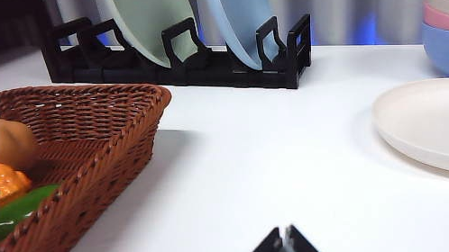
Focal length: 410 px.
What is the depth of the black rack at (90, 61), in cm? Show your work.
Real size ≈ 41.5 cm
Edge pixels: (44, 55), (310, 51)
Size in pixels = sqrt((310 - 44)^2 + (55 - 51)^2) = 266 px
Distance from the camera = focal length * real size / size in pixels = 410 * 41.5 / 266 = 64.0 cm
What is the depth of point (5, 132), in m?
0.33
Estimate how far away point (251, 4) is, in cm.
62.9
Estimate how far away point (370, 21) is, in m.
0.75
